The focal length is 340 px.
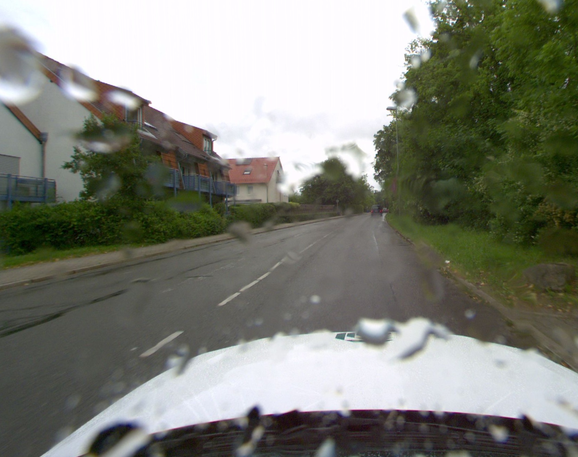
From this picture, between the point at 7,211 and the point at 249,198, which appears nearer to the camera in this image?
the point at 7,211

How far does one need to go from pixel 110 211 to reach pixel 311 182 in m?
60.4

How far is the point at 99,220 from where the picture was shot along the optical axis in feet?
55.2

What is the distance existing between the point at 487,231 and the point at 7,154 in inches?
911

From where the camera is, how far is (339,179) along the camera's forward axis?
72.7 metres

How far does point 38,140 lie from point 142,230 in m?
9.24

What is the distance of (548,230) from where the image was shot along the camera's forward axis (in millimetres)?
6916

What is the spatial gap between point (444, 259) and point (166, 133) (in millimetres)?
25513

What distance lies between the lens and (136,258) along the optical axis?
13424mm

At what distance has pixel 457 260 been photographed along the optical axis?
7554 mm

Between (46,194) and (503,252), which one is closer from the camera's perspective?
(503,252)

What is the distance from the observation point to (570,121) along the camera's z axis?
7009 mm

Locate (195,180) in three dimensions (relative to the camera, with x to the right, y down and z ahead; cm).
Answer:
(-652, -350, 2664)

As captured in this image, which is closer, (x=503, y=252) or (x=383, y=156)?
(x=503, y=252)

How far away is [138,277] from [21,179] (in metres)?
13.5

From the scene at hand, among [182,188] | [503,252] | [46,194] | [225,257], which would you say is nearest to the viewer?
[503,252]

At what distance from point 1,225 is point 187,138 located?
17.8 metres

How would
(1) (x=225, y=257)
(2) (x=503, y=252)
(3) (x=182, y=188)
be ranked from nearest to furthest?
(2) (x=503, y=252) → (1) (x=225, y=257) → (3) (x=182, y=188)

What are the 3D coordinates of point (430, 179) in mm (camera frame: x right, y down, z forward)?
(7954, -2656, 17826)

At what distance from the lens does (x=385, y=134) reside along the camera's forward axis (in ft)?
154

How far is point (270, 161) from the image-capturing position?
2154 inches

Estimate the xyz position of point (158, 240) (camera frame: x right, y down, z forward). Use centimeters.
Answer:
(-605, 50, 1826)

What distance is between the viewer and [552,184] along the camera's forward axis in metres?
6.54
